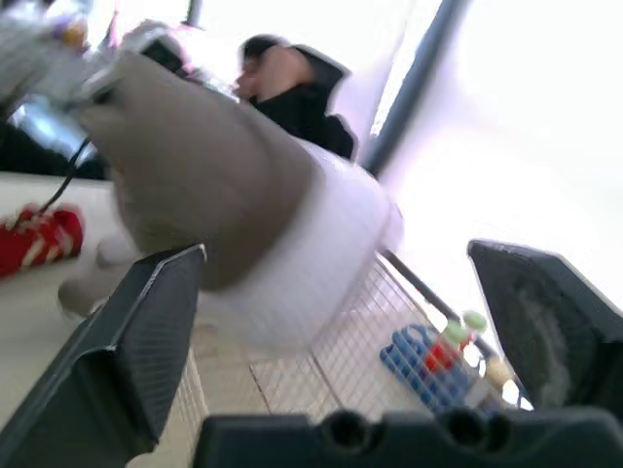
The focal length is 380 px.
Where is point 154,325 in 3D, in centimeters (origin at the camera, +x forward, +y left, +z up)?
(7.2, 3.0, -1.7)

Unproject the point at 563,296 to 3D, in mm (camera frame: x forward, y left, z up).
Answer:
(68, -46, -11)

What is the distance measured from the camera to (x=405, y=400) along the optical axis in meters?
0.525

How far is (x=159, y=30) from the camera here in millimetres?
301

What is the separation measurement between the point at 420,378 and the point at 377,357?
2.89 inches

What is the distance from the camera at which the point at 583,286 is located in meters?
0.071

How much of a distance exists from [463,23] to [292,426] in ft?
3.875

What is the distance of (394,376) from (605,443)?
1.791 ft

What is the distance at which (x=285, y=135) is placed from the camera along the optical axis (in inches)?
7.33

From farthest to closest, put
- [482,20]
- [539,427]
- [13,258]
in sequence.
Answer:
[482,20] > [13,258] > [539,427]

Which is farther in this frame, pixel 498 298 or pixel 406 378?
pixel 406 378

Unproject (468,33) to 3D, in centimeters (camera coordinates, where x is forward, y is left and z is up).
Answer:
(98.4, -40.7, 52.3)

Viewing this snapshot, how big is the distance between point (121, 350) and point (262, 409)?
405 millimetres

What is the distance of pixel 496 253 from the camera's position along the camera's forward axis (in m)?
0.092

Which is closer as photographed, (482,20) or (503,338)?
(503,338)

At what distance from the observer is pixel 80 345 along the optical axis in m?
0.060

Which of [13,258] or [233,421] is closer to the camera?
[233,421]

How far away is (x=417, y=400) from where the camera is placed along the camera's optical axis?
52.3 cm

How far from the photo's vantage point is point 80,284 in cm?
41.1

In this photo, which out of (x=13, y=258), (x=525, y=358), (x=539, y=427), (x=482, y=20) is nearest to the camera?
(x=539, y=427)

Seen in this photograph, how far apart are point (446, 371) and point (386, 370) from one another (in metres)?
0.091

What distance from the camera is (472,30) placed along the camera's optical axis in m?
0.977

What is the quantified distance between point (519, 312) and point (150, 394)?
2.98 inches
